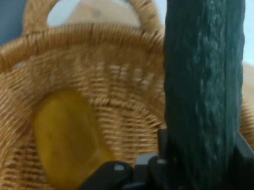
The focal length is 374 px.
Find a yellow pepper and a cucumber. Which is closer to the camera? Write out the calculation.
Yellow pepper: at (65, 138), depth: about 28.5 cm
Cucumber: at (206, 63), depth: about 13.9 cm
Depths: 13.9 < 28.5
Closer: cucumber
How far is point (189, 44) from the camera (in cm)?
14.0
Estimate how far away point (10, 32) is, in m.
0.493
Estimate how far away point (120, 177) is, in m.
0.126
